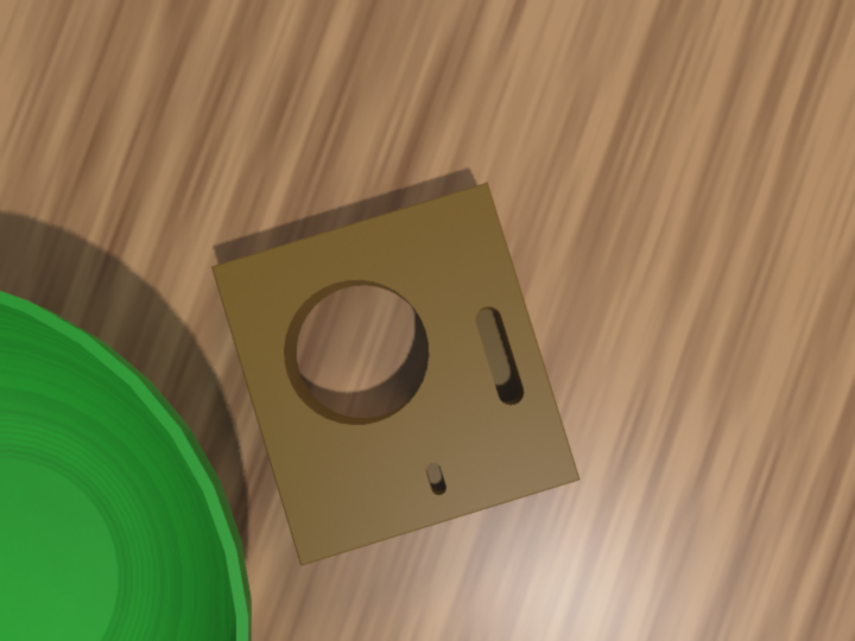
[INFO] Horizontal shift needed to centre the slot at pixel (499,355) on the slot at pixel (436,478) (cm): 4 centimetres
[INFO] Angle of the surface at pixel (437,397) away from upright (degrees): 90°
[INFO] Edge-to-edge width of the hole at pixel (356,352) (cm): 5 centimetres
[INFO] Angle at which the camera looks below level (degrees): 88°
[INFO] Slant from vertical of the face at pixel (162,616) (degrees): 55°
